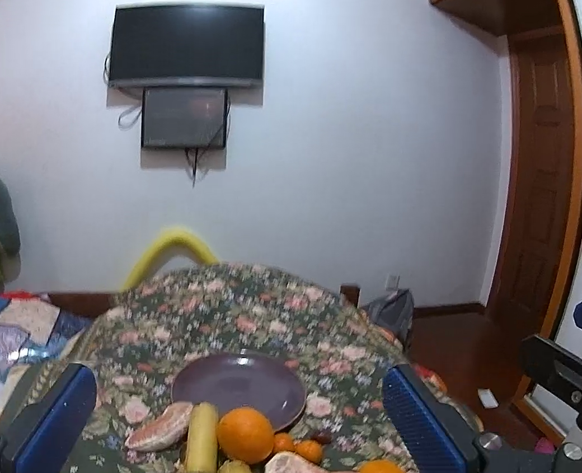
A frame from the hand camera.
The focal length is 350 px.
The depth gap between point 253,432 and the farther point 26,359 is thirty-six centimetres.
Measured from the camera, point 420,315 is two hundred sixteen centimetres away.
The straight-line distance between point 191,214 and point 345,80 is one hundred seven centimetres.
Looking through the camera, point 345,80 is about one hundred sixty-eight centimetres away.
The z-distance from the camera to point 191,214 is one hundred sixty-three centimetres.
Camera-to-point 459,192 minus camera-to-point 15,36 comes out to eighty-eight centimetres.
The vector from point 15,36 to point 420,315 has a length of two hundred ninety-seven centimetres.
